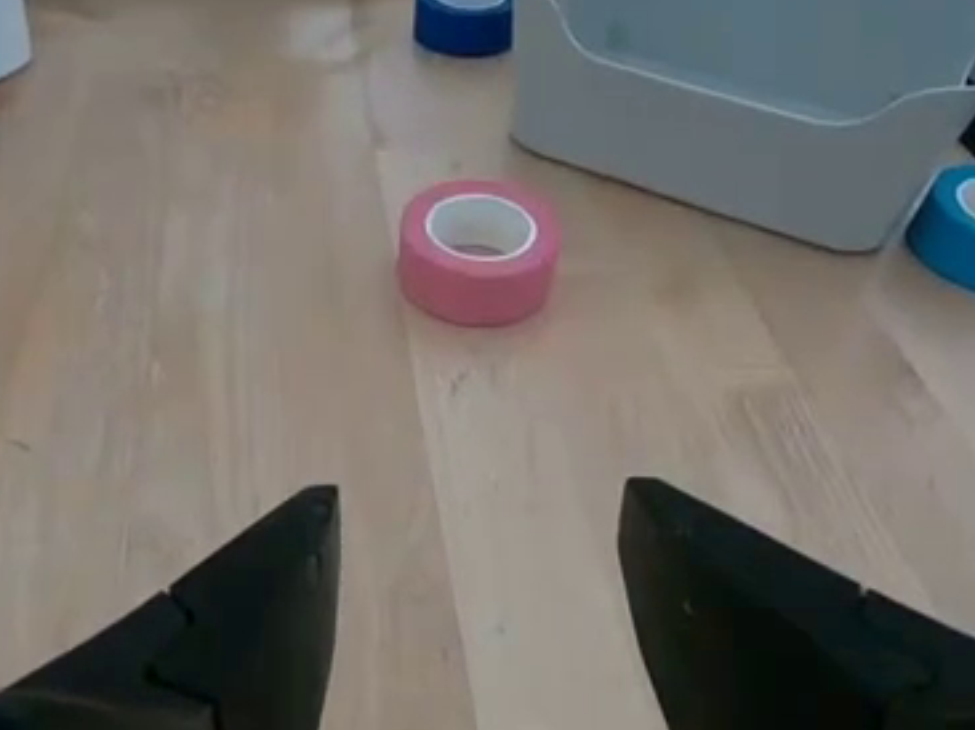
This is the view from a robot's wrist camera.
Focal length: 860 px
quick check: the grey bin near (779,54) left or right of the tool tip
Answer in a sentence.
To reach the grey bin, the hand has to go right.

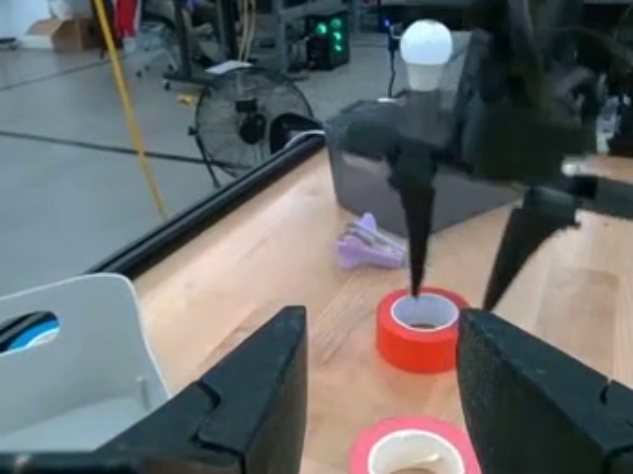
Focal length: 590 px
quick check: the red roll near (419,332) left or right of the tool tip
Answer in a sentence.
To reach the red roll near (419,332), the hand has to go right.

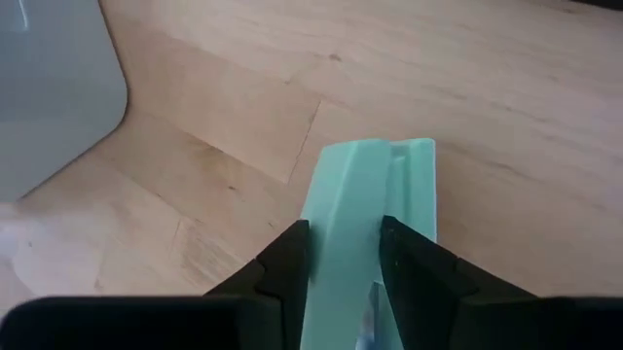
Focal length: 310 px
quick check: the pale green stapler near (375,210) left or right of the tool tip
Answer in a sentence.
To reach the pale green stapler near (375,210), the hand has to go right.

